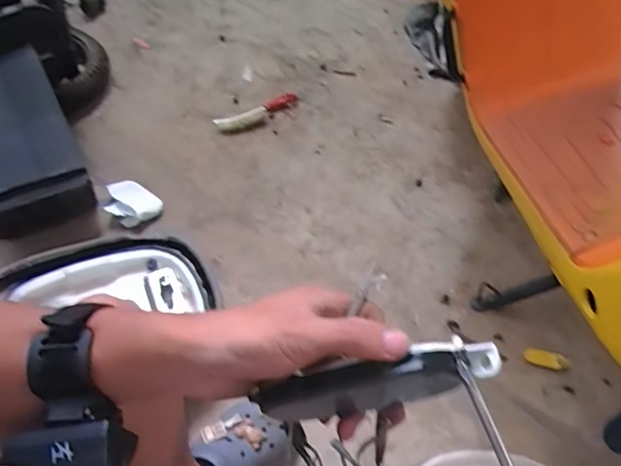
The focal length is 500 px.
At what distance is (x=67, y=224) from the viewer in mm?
915

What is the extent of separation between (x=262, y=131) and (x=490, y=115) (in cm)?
49.2

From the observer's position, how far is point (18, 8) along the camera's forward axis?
78.8 cm

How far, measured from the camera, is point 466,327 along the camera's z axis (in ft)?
2.97

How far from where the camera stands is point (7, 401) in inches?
11.67

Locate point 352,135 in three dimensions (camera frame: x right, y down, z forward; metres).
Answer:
(0.097, -0.224, 1.148)

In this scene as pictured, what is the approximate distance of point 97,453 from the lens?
26.9 cm

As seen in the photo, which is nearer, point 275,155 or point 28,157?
point 28,157

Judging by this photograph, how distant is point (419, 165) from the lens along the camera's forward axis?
1122 millimetres

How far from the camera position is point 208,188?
1019mm

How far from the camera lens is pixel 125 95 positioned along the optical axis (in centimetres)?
105.9

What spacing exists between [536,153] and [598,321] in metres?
0.32

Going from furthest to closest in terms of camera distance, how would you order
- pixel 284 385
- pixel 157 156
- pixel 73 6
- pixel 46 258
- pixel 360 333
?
1. pixel 73 6
2. pixel 157 156
3. pixel 46 258
4. pixel 284 385
5. pixel 360 333

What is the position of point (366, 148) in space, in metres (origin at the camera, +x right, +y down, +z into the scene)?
(0.129, -0.192, 1.133)

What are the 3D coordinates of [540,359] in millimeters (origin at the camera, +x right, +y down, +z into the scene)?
(400, 220, 852)

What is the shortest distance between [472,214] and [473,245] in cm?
8.6

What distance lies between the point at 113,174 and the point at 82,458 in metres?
0.81

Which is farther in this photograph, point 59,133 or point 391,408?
point 59,133

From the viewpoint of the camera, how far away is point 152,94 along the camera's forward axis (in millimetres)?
1068

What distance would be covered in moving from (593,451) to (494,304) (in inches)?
10.84

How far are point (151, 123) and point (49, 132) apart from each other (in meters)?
0.24

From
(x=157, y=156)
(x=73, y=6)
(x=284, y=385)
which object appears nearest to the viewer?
(x=284, y=385)

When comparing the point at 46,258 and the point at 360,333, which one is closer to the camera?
the point at 360,333
